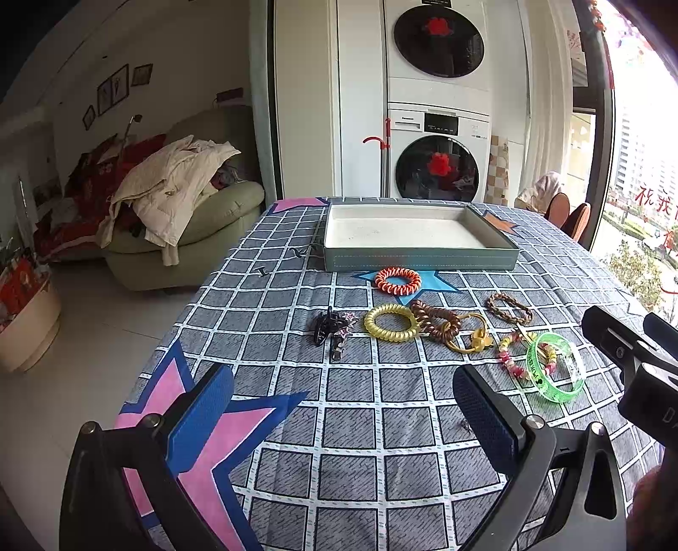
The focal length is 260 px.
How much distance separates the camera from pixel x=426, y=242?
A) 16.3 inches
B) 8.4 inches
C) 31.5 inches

A)

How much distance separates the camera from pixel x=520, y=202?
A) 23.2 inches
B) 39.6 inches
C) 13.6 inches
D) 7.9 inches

B)

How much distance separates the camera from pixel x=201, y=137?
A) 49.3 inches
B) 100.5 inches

A)

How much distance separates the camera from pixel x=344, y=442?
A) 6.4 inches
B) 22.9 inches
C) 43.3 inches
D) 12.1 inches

A)

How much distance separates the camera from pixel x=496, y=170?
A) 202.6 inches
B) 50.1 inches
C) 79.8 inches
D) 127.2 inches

B)

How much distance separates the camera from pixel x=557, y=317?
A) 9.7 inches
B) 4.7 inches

A)

